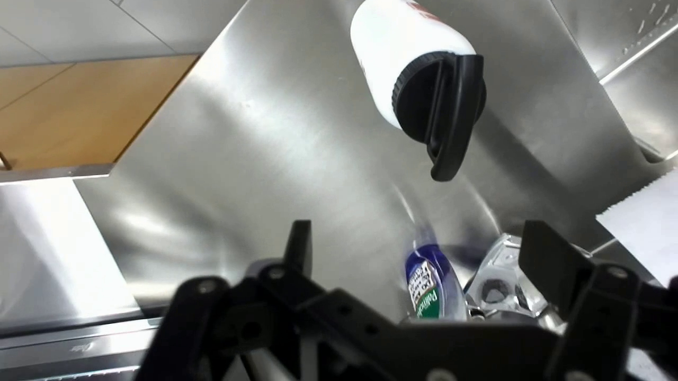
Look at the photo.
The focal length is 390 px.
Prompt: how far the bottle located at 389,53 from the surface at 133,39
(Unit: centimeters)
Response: 131.6 cm.

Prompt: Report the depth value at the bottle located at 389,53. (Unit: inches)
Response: 12.5 in.

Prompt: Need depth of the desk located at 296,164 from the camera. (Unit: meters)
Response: 0.596 m.

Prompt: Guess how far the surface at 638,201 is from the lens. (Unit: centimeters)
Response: 62.1 cm.

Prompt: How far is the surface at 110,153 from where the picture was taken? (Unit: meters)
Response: 0.650 m.

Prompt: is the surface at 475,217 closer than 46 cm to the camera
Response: No.

